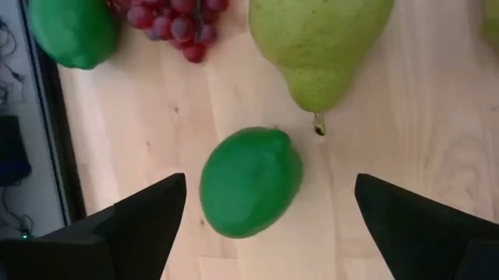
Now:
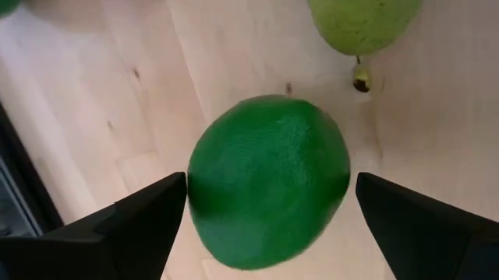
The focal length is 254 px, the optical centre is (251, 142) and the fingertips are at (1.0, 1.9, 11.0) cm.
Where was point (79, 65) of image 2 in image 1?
[136, 100]
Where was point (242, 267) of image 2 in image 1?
[229, 233]
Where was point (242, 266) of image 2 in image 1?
[230, 231]
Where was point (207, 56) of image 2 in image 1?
[226, 103]
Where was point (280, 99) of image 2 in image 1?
[267, 129]
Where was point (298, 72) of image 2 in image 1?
[281, 119]
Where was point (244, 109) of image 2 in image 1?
[243, 133]
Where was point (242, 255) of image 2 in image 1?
[231, 222]
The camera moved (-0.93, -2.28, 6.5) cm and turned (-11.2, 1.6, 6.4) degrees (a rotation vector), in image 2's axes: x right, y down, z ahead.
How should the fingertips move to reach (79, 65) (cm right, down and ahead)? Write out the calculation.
Same point in image 1: (136, 100)
Lens distortion: small
Without the rotation = (136, 100) rotated by (11.2, -1.6, -6.4) degrees = (114, 60)
Shift in x = 114 − 79 = 35 px
Pixels from centre = 114 − 251 = -137 px
Depth = (focal length × move right − pixels from centre × move ahead) ÷ shift = (254 × (-0.93) − (-137) × 6.5) ÷ 35 = (-236.22 − (-890.5)) ÷ 35 = 654.28 ÷ 35 = 18.7 cm
Right of the camera ≈ -12.9 cm
Down from the camera ≈ -5.7 cm
From the fingertips = (right, down, depth) − fingertips = (-12.9, -5.7, 18.7) − (1.0, 1.9, 11.0) = (-13.9, -7.6, 7.7) cm
Would closing now pinch that exact spot? no
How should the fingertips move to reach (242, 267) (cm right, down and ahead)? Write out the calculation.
Same point in image 1: (229, 233)
Lens distortion: small
Without the rotation = (229, 233) rotated by (11.2, -1.6, -6.4) degrees = (230, 182)
Shift in y = 182 − 267 = -85 px
Pixels from centre = 182 − 142 = 40 px
Depth = (focal length × move down − pixels from centre × move ahead) ÷ shift = (254 × (-2.28) − 40 × 6.5) ÷ (-85) = (-579.12 − 260) ÷ (-85) = -839.12 ÷ (-85) = 9.9 cm
Right of the camera = (x − centre x) × depth ÷ focal length = (242 − 251) × 9.9 ÷ 254 = -0.4 cm
Down from the camera = (y − centre y) × depth ÷ focal length = (267 − 142) × 9.9 ÷ 254 = 4.9 cm
From the fingertips = (right, down, depth) − fingertips = (-0.4, 4.9, 9.9) − (1.0, 1.9, 11.0) = (-1.4, 3.0, -1.1) cm
Would closing now pinch that exact spot? no
